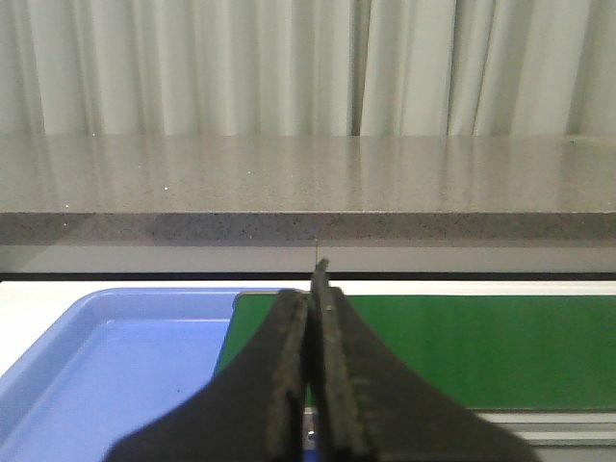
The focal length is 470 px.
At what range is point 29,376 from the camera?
408mm

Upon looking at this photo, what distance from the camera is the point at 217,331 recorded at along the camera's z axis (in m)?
0.50

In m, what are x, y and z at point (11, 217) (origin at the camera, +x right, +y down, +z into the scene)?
(-0.378, 0.009, 0.605)

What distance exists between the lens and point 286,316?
0.10m

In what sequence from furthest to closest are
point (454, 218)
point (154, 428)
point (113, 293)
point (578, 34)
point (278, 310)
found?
point (578, 34) → point (454, 218) → point (113, 293) → point (278, 310) → point (154, 428)

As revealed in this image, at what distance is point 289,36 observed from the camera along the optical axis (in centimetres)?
112.7

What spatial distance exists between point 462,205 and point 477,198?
4.1cm

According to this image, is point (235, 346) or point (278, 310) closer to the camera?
point (278, 310)

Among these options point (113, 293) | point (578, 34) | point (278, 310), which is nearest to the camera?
point (278, 310)

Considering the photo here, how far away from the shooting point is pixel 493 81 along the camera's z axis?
115.2 cm

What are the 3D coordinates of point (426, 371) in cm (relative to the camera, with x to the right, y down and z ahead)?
(8.4, 11.5, 33.9)

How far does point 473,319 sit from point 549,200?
30.9 cm

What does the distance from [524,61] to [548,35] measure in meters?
0.07

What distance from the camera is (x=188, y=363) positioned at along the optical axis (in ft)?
1.48

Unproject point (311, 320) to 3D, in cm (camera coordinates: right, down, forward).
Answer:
(0.1, 2.7, 11.6)

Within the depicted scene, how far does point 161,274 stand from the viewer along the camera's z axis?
63.4 cm

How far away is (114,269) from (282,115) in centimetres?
68.8

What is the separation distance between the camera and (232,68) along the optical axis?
1.17 metres

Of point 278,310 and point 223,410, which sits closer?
point 223,410

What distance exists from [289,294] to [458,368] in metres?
0.27

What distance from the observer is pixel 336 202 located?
0.64 meters

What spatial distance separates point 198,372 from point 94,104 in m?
0.98
